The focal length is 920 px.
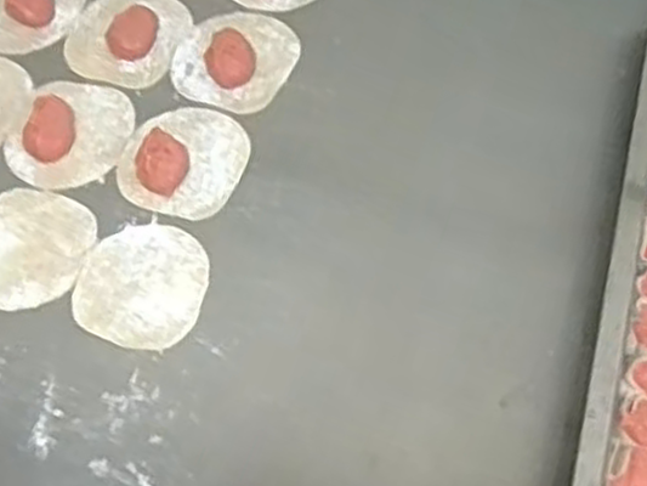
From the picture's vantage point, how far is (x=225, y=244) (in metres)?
0.581

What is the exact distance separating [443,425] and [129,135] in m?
0.281

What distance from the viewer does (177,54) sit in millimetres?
650

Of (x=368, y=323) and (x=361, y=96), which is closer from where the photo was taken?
(x=368, y=323)

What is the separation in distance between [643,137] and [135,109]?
0.331 metres

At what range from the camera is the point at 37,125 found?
60.7 cm

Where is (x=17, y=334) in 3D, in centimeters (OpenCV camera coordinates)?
(-18.5, 5.5, 54.8)

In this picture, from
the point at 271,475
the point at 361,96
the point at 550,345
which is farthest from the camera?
the point at 361,96

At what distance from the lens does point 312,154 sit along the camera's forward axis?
609 mm

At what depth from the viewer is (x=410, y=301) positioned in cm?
56.4

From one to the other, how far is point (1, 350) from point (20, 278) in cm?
4.8

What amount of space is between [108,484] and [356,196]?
0.772 feet

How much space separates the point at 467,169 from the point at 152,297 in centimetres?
21.9

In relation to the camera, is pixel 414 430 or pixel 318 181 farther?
pixel 318 181

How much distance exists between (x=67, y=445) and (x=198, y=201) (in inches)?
6.89

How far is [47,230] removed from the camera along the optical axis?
0.581 m

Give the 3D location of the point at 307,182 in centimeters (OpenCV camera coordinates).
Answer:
(-1.0, -3.9, 60.0)

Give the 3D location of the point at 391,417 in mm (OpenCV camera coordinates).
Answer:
(40, 102, 530)

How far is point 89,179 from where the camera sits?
60.2 centimetres

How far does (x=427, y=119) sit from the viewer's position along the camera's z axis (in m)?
0.620

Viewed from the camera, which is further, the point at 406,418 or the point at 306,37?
the point at 306,37

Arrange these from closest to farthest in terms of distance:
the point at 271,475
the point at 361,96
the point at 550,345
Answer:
the point at 271,475, the point at 550,345, the point at 361,96

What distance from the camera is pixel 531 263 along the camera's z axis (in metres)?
0.586
